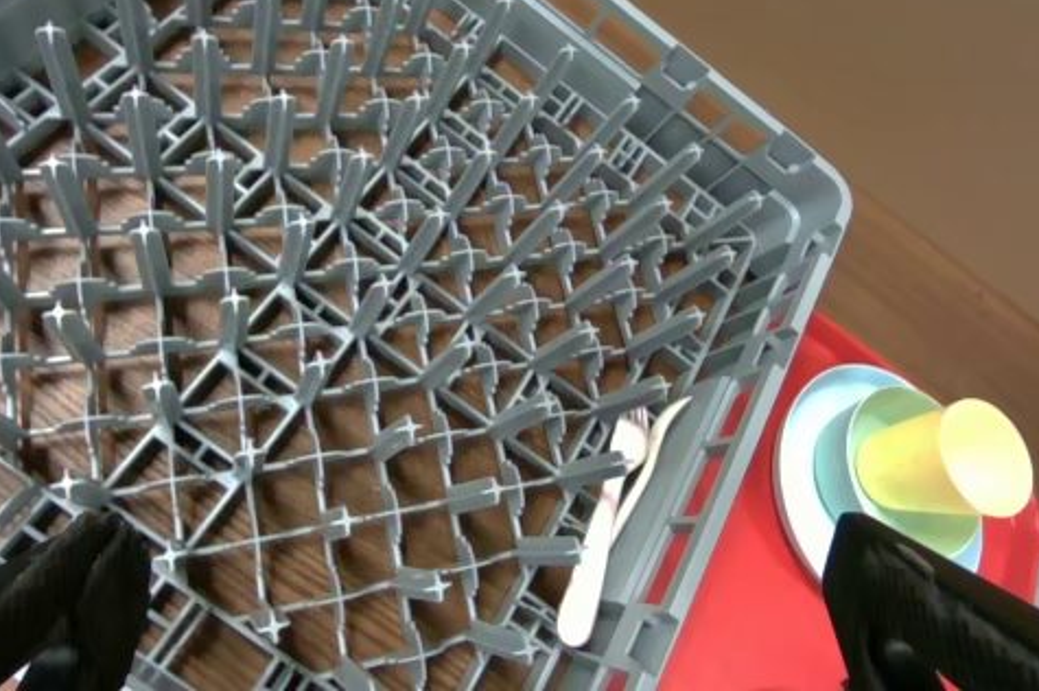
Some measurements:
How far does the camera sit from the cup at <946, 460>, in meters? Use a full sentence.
From the viewpoint of this photo, the cup at <946, 460> is 0.447 m away.
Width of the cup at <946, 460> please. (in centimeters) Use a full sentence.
The cup at <946, 460> has a width of 6.9 cm.
